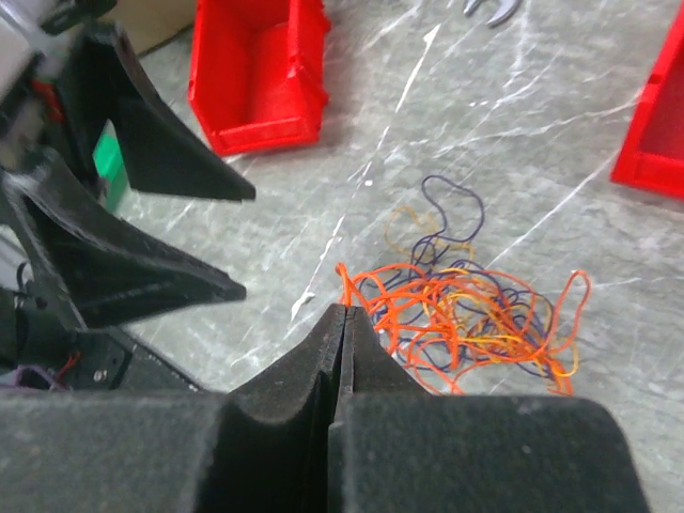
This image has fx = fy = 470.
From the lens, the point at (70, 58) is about 21.3cm away.
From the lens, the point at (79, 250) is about 20.8cm away.
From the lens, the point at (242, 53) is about 53.3cm away.
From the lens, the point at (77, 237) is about 18.9cm away.
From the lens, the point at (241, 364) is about 46.7cm away.
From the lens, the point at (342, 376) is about 8.7cm away.
